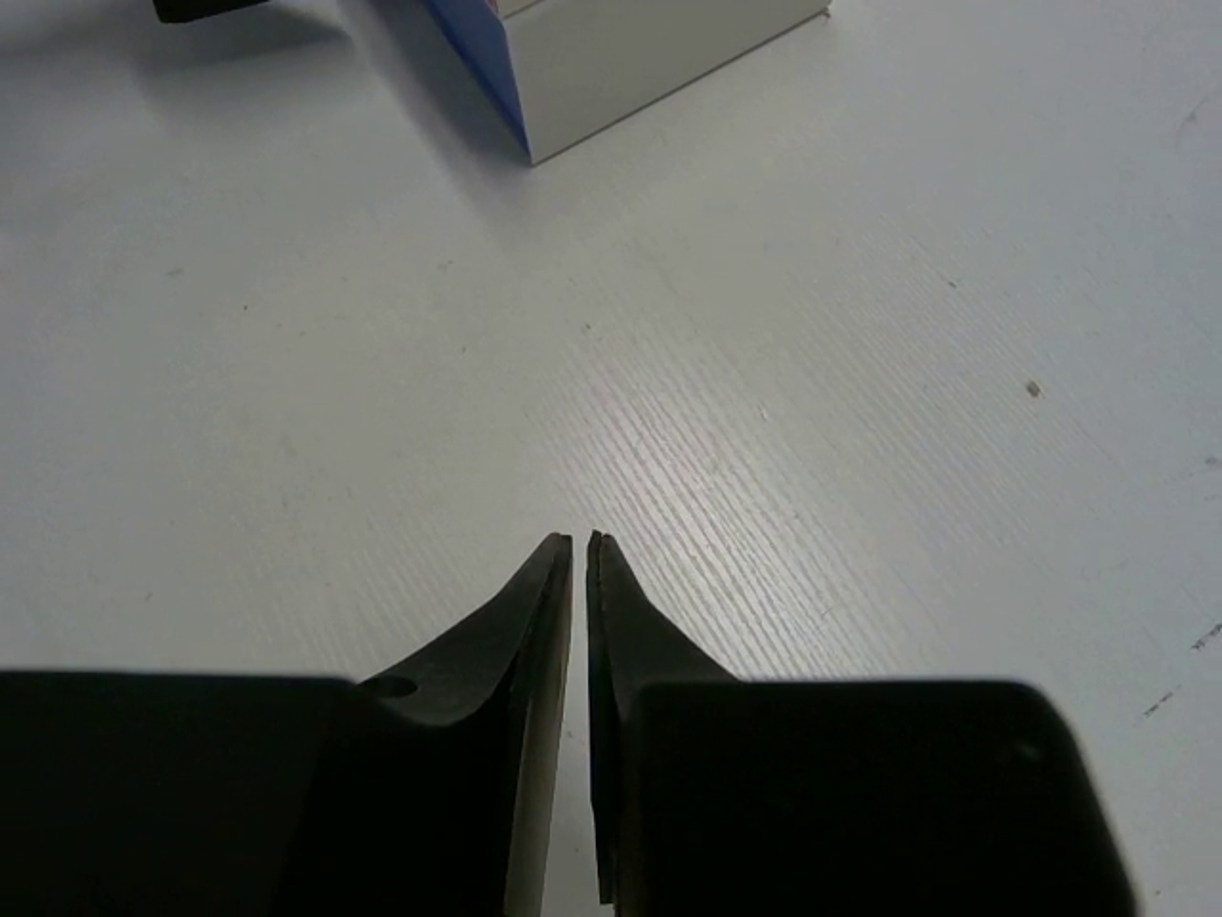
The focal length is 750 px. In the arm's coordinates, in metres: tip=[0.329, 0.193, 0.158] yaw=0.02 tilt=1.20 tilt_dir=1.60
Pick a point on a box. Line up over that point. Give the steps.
Box: pixel (566, 67)
Going straight down, the gripper lands at: (601, 630)
Offset right in the picture ≈ -0.016 m
Offset up in the picture ≈ 0.218 m
Picture right, in the arm's axes = (cos(yaw), sin(yaw)) = (cos(0.02), sin(0.02)) = (1.000, 0.020)
Picture up, in the arm's axes = (-sin(yaw), cos(yaw)) = (-0.020, 1.000)
Move = offset right * picture right + offset up * picture up = -0.016 * (1.000, 0.020) + 0.218 * (-0.020, 1.000) = (-0.020, 0.218) m
Goal = tip + move = (0.329, 0.193) + (-0.020, 0.218) = (0.309, 0.411) m
Distance to move = sqrt((-0.020)^2 + 0.218^2) = 0.219 m
Lined up already (within 0.02 m)? 0.219 >= 0.02, so no
